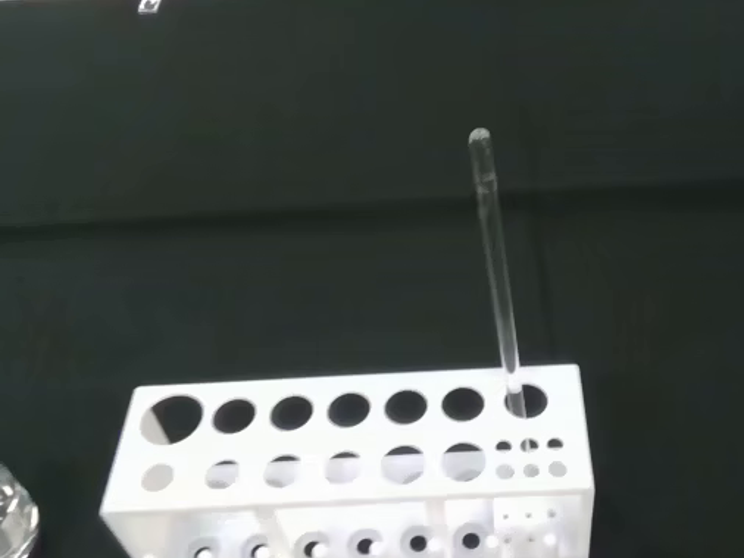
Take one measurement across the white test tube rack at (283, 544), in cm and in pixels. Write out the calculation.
Real span: about 22.7 cm
Edge pixels: (106, 491), (593, 491)
Span in the image = 593 - 106 = 487 px
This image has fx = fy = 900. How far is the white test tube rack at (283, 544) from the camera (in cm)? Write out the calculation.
Distance = focal length * real span / span in the image = 900 * 22.7 / 487 = 42.0 cm
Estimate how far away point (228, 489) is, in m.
0.421
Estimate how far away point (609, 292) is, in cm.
60.9
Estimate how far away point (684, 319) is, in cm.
59.0
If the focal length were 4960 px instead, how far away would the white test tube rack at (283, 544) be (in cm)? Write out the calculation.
Distance = focal length * real span / span in the image = 4960 * 22.7 / 487 = 231.2 cm
